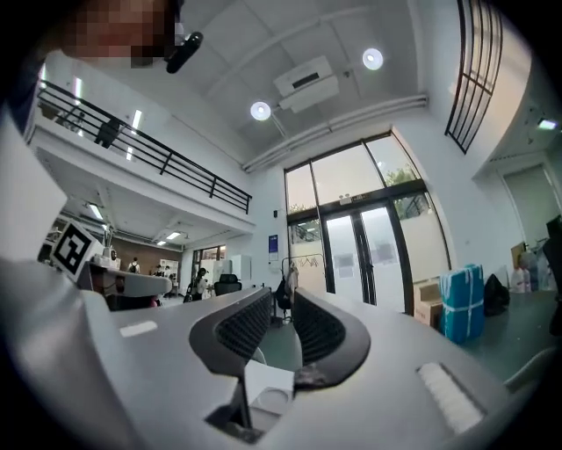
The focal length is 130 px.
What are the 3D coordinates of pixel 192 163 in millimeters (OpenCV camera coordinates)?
(-2071, -1354, 2497)

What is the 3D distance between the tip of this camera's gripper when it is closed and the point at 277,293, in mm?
2847

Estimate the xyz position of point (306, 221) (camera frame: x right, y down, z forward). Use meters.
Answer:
(0.567, -0.016, 3.198)

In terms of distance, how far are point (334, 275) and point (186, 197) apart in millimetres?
3263

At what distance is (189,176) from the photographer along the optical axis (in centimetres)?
241.3

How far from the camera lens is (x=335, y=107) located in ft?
9.815

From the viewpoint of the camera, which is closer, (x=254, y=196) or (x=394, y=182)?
(x=394, y=182)

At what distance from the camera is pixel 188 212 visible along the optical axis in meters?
2.161

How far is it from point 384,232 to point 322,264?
137.7 centimetres

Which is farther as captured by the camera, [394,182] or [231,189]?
[231,189]

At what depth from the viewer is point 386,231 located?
2.140 metres

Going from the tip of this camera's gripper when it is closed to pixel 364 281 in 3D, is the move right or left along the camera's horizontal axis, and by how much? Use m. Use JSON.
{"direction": "right", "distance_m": 1.527}

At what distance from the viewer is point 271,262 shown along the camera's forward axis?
3.065 m

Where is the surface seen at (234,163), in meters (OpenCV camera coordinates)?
(-1.533, -1.839, 3.791)

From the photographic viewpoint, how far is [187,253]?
522.3 cm

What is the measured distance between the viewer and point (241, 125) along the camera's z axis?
134.16 inches

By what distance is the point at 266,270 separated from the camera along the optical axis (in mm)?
3072

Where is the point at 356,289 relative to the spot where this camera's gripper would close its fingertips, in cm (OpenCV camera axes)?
(140.0, 122.6, 205.9)

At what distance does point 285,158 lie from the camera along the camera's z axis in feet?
12.043

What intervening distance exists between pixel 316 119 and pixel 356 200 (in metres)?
2.892

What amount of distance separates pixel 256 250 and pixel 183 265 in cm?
456.3

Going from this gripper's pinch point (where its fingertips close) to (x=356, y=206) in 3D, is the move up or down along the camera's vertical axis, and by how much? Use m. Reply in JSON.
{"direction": "up", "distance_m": 0.400}

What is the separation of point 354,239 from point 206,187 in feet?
11.393

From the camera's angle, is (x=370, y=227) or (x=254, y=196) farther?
(x=254, y=196)

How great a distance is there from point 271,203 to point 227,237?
1920 millimetres
